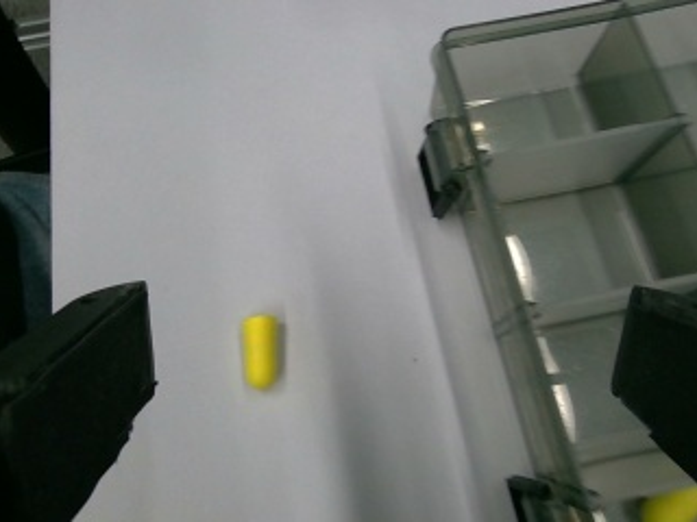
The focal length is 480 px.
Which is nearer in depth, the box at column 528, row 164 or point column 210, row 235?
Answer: box at column 528, row 164
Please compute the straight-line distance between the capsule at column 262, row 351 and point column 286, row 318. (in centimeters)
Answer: 1.8
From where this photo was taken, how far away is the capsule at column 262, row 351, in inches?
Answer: 6.4
